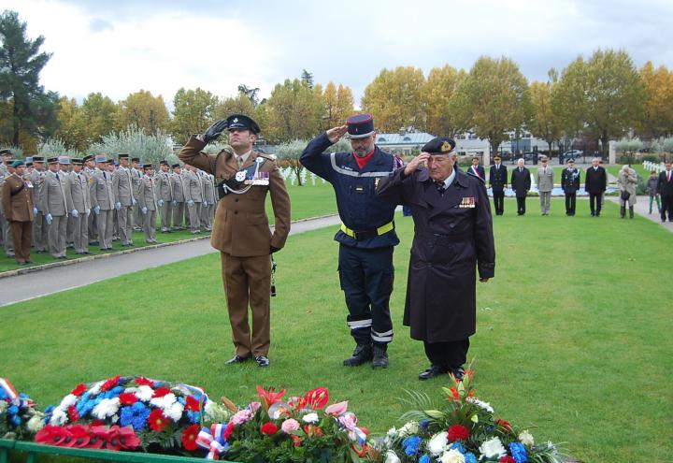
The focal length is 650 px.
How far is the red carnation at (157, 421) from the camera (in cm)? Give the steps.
Endpoints: (147, 420), (170, 420)
Real span ≈ 13.0 cm
Span in the image = 170 - 147 = 23 px
Depth = focal length * real span / span in the image = 650 * 13.0 / 23 = 367.4 cm
